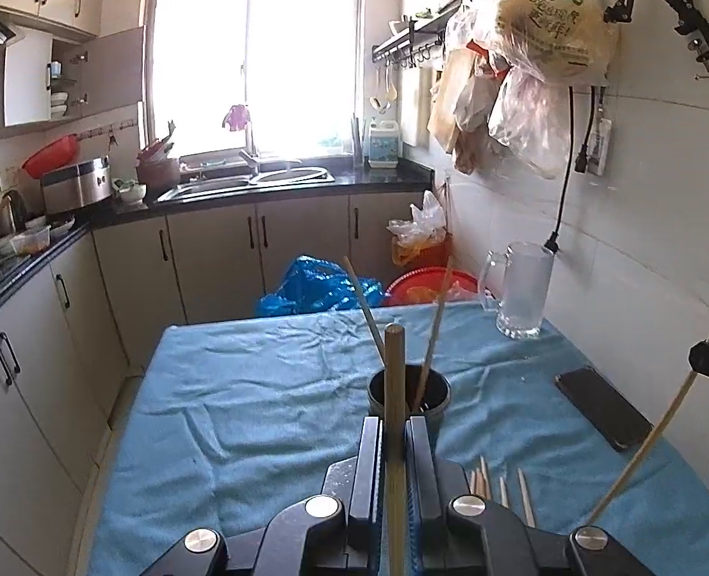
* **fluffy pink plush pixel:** not in the image
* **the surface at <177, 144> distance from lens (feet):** 6.2
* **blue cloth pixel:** <245, 413>
